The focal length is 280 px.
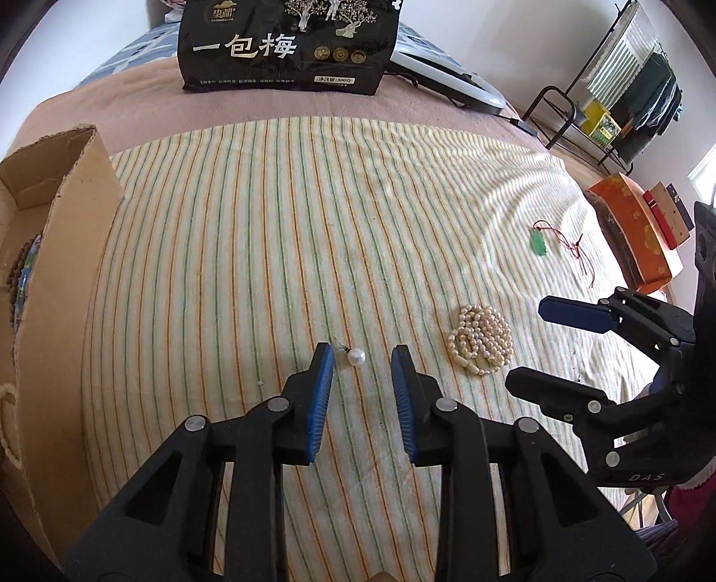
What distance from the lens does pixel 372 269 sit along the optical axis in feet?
0.536

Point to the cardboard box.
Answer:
(58,251)

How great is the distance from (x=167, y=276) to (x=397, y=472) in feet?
0.533

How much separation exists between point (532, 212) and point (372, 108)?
0.209 metres

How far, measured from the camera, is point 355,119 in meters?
0.227

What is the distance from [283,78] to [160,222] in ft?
0.693

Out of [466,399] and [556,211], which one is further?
[556,211]

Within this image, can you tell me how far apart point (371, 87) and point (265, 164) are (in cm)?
19.2

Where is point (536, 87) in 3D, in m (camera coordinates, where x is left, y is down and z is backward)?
(-1.337, -1.475, -1.357)

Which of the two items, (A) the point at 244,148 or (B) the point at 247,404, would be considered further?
(A) the point at 244,148

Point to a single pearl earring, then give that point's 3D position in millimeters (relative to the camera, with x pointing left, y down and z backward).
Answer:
(355,357), at (2, 37, -133)

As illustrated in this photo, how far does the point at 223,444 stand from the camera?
63mm

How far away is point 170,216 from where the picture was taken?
0.144 m

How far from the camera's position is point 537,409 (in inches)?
5.95

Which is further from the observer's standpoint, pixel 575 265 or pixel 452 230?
pixel 575 265

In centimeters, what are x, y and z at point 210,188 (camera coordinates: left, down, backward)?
(10.1, -6.4, -16.0)

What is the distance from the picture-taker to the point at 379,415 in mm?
127

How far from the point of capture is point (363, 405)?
0.420ft

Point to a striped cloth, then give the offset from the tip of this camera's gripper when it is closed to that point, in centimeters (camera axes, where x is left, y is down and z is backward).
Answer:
(277, 233), offset (4.8, -6.4, -2.7)

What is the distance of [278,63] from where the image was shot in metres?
0.215
